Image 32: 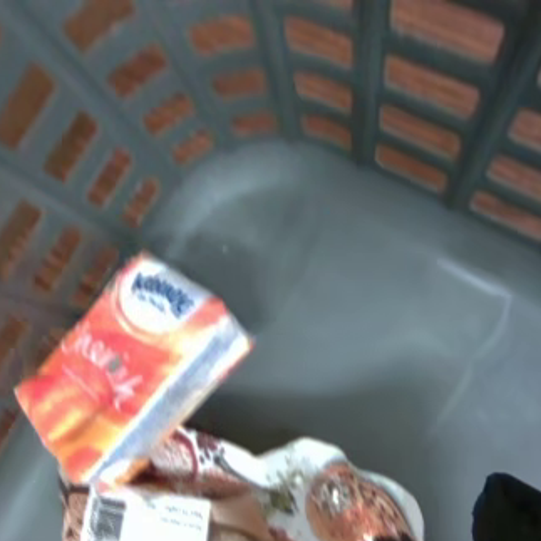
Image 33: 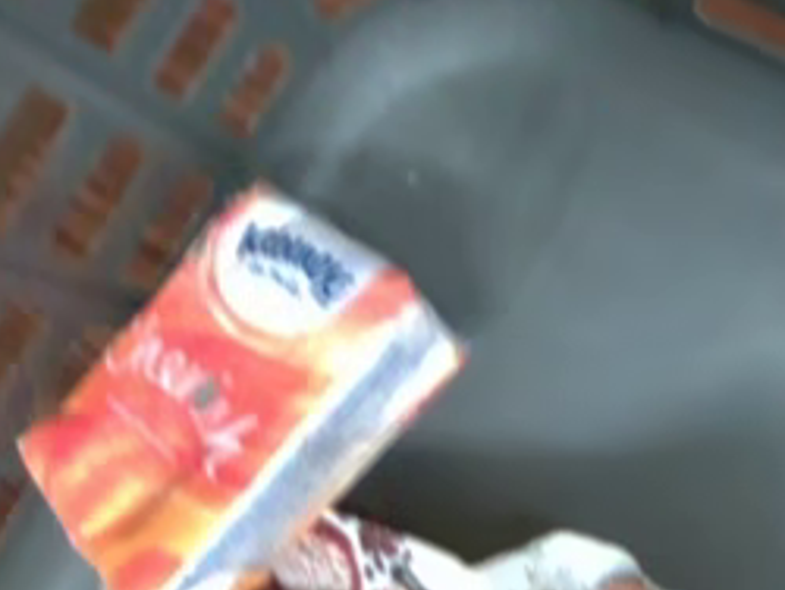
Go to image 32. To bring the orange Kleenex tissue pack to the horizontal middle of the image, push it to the right.
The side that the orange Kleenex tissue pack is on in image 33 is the left.
